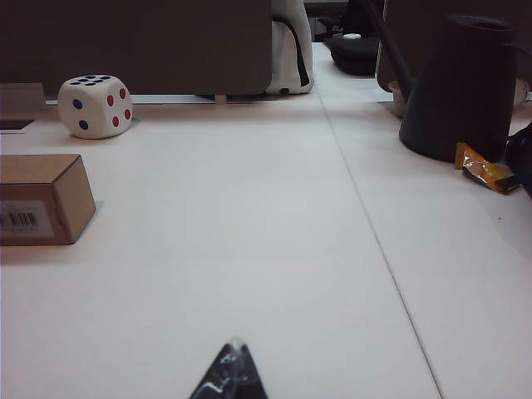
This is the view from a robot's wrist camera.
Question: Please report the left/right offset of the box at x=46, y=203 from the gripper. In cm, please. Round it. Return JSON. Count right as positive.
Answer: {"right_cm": -20}

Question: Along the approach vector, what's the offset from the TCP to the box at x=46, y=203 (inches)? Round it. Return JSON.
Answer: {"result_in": 9}

